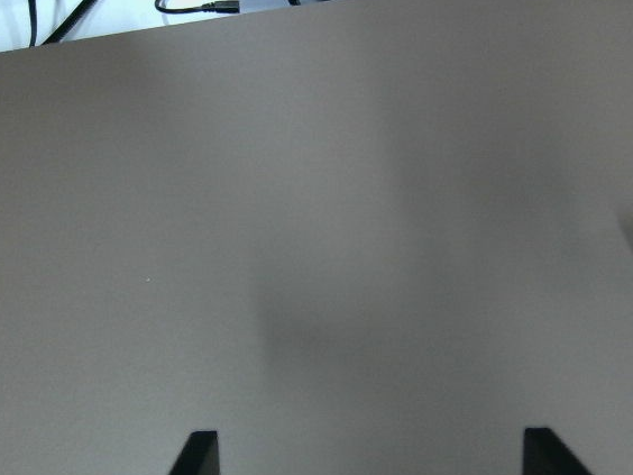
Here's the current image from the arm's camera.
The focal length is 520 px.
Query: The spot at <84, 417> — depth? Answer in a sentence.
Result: The depth is 26.7 centimetres.
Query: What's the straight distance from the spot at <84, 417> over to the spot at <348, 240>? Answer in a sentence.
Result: It's about 16.6 centimetres.
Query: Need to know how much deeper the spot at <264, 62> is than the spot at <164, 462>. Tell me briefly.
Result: Roughly 7.6 centimetres.
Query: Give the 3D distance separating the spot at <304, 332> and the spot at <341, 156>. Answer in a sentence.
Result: I get 10.8 centimetres.
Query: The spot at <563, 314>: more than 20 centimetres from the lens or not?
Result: Yes.
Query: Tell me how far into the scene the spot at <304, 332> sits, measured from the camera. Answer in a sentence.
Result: I'd say 28.1 centimetres.
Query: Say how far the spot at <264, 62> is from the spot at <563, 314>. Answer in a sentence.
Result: They're about 23.5 centimetres apart.
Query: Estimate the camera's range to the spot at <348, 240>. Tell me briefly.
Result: Approximately 29.8 centimetres.
